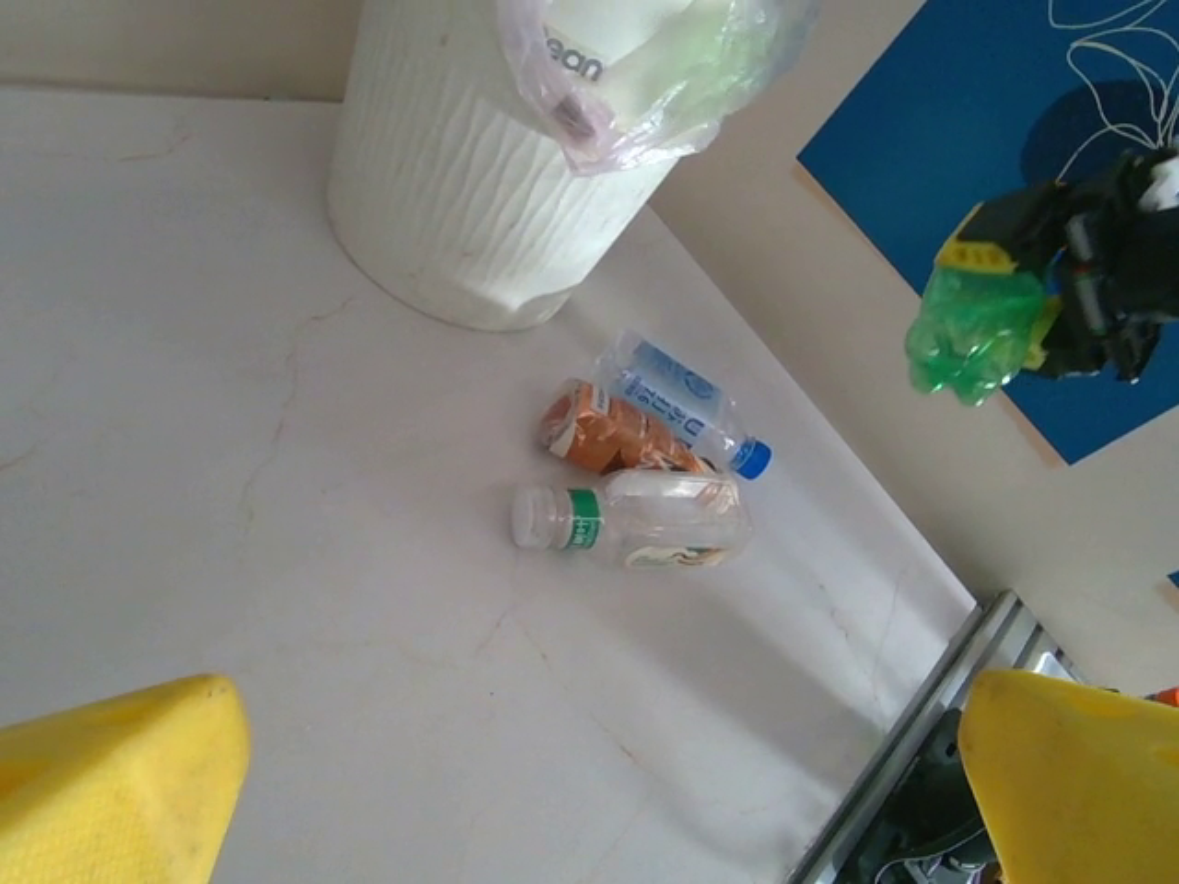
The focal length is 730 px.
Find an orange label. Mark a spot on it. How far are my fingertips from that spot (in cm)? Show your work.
Where the fingertips would meet: at (602, 710), depth ≈ 9.4 cm
Orange label: at (608, 424), depth ≈ 49.8 cm
Forward = object depth − fingertip depth = 49.8 − 9.4 = 40.4 cm
Right of the fingertips ≈ 1.1 cm
Down from the fingertips ≈ -4.6 cm
Distance = √(forward² + right² + down²) = √(40.4² + 1.1² + (-4.6)²) = 40.7 cm
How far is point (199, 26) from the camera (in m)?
0.557
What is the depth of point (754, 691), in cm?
50.4
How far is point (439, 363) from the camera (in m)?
0.534
